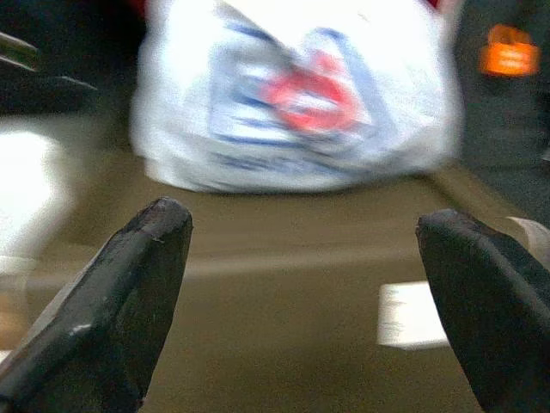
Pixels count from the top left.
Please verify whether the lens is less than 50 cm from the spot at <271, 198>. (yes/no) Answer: yes
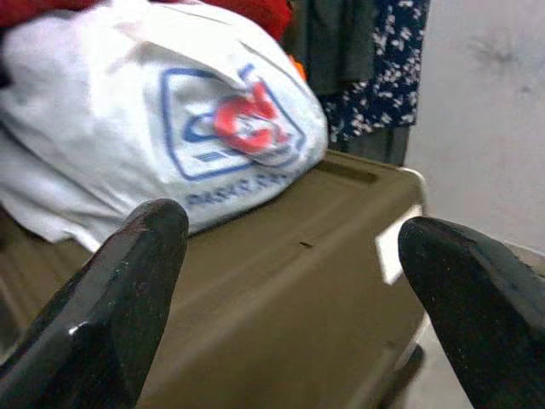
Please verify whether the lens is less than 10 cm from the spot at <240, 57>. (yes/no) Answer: no
